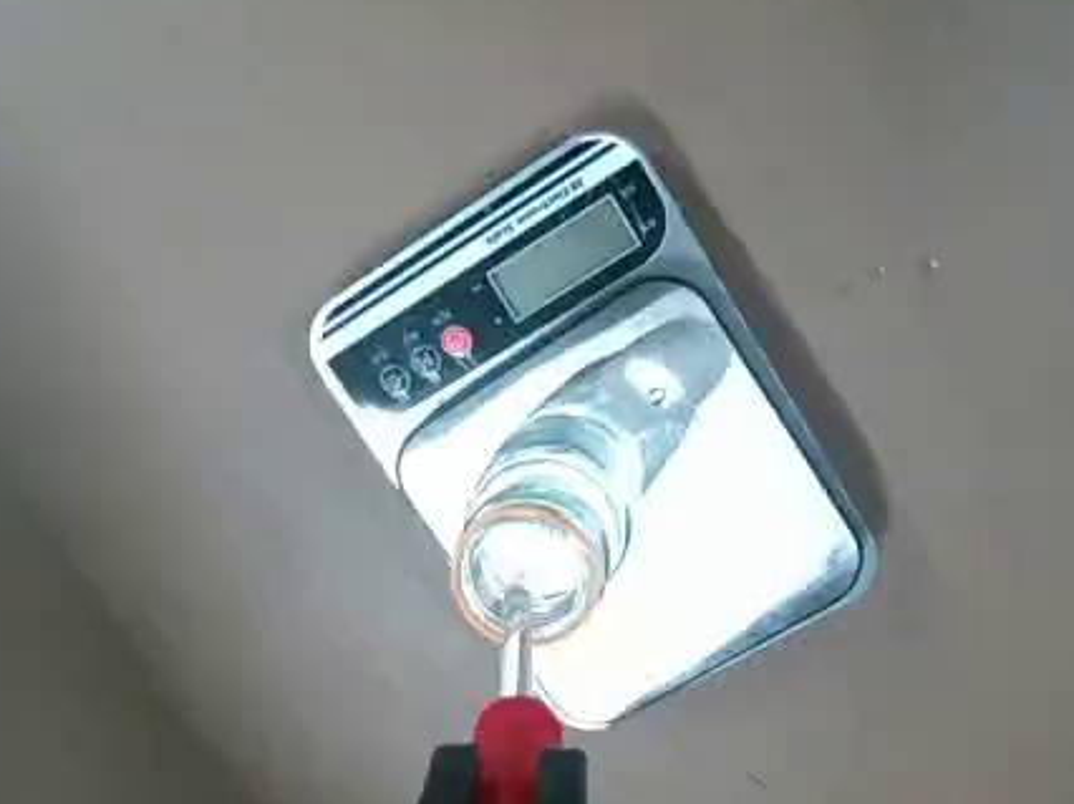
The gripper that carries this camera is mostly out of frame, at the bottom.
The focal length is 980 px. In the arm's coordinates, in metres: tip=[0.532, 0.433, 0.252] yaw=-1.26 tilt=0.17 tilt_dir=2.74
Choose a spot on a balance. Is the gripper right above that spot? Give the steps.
Balance: pixel (573, 286)
Spot straight below the gripper: (579, 569)
Gap right in the image ≈ -0.014 m
Gap up in the image ≈ 0.064 m
Image right, in the arm's axes = (cos(yaw), sin(yaw)) = (cos(-1.26), sin(-1.26)) = (0.306, -0.952)
Image up, in the arm's axes = (-sin(yaw), cos(yaw)) = (0.952, 0.306)
Move = gap right · image right + gap up · image up = -0.014 · (0.306, -0.952) + 0.064 · (0.952, 0.306) = (0.057, 0.033) m
Goal = tip + move = (0.532, 0.433) + (0.057, 0.033) = (0.589, 0.466) m
Length of the move = √(0.057² + 0.033²) = 0.066 m
Lined up (within 0.02 m)? 0.066 ≥ 0.02, so no
